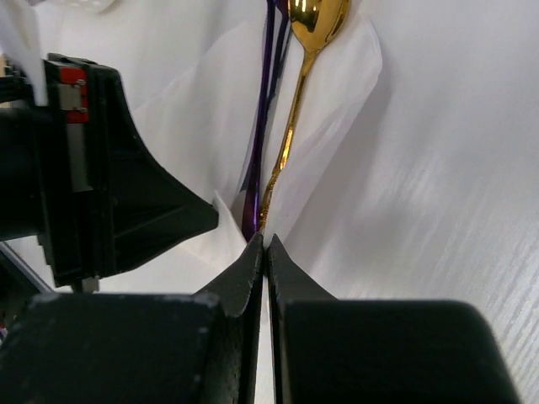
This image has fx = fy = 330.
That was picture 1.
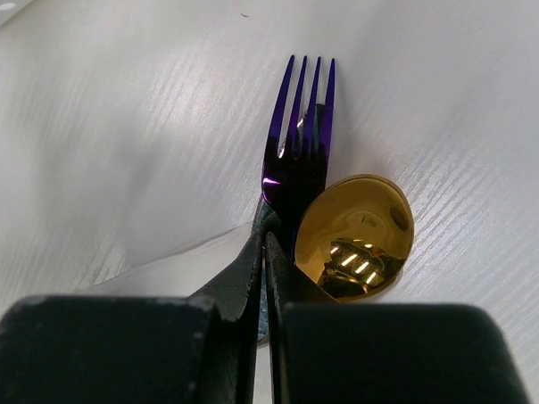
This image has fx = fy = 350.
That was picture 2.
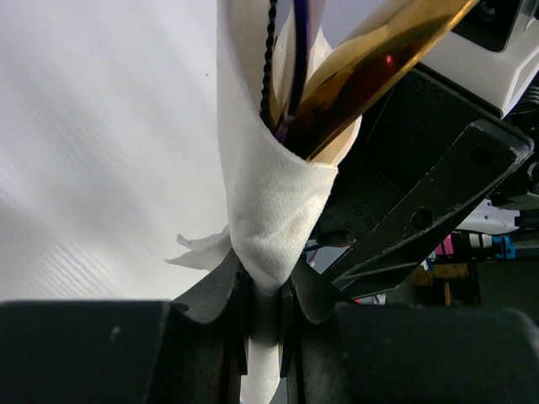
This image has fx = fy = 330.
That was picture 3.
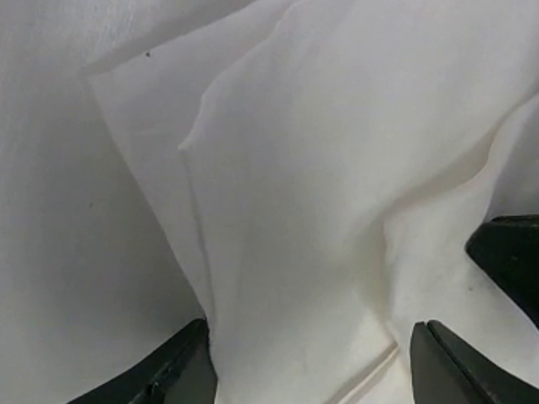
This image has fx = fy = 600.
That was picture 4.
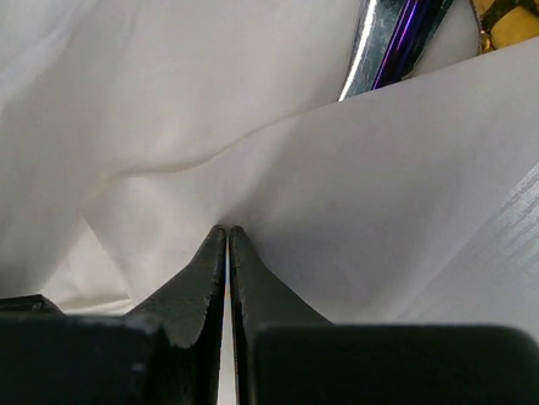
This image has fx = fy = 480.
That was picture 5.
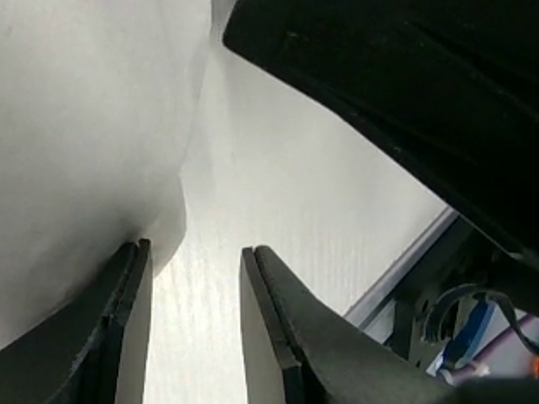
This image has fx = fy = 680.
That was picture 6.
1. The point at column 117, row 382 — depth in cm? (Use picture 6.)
It's 9.3 cm away.
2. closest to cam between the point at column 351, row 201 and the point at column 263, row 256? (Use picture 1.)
The point at column 263, row 256 is closer.
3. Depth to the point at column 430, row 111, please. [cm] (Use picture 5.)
Estimated at 11.1 cm.
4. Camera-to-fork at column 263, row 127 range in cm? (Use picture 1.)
Estimated at 21.7 cm.
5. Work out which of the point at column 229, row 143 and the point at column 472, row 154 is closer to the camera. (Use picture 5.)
Looks like the point at column 472, row 154.
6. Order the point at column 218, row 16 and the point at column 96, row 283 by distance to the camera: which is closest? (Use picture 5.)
The point at column 218, row 16 is closer to the camera.
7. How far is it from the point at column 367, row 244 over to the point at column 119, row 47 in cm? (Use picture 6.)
15.8 cm or so.
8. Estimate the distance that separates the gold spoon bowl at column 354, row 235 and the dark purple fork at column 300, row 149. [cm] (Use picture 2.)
The distance is about 3.8 cm.
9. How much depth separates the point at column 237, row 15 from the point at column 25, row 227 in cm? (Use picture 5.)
The gap is 5.1 cm.
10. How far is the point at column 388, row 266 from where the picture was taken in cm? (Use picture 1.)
I'd say 18.3 cm.
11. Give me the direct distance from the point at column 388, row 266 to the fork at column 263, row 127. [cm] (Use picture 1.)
Straight line: 11.5 cm.
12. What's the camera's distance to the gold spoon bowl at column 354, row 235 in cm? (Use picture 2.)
Around 13.0 cm.
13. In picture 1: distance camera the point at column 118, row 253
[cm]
The depth is 16.8 cm.
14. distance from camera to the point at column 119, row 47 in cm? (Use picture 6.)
I'd say 12.7 cm.
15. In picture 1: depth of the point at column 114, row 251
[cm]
Roughly 15.6 cm.
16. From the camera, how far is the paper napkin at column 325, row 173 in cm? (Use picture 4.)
That's 14.9 cm.
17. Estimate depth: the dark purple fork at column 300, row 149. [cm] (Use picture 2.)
The depth is 13.2 cm.
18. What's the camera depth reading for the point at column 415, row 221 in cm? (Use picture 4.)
Maybe 16.5 cm.
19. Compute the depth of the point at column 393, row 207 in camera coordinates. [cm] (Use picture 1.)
It's 18.1 cm away.
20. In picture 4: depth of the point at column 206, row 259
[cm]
It's about 14.3 cm away.
